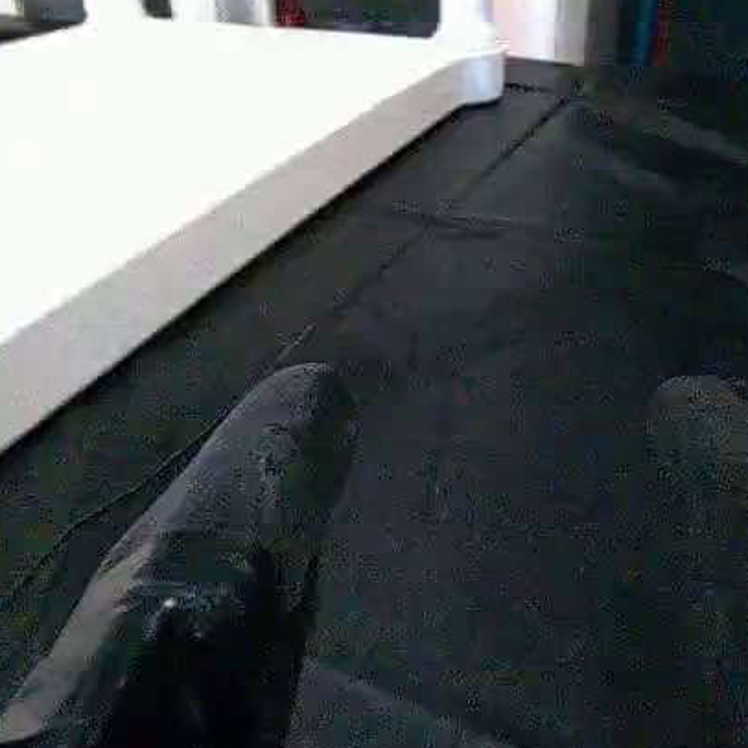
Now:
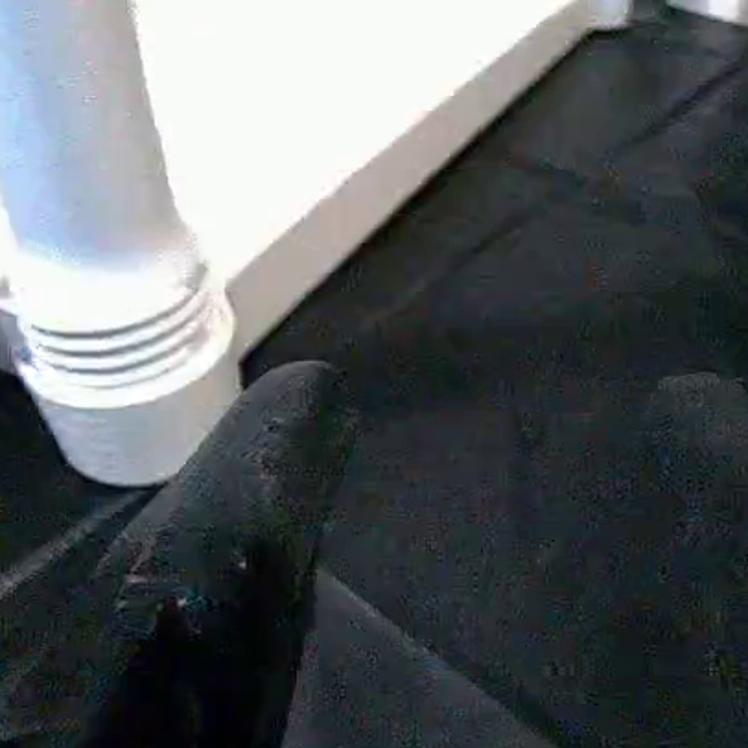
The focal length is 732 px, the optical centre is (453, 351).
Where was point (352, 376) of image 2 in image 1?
hidden
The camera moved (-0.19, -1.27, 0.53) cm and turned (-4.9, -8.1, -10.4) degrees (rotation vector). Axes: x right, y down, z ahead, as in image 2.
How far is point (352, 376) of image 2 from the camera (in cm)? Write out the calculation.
Same point in image 1: hidden, so can't triangulate
Estimated depth ≈ 25.3 cm
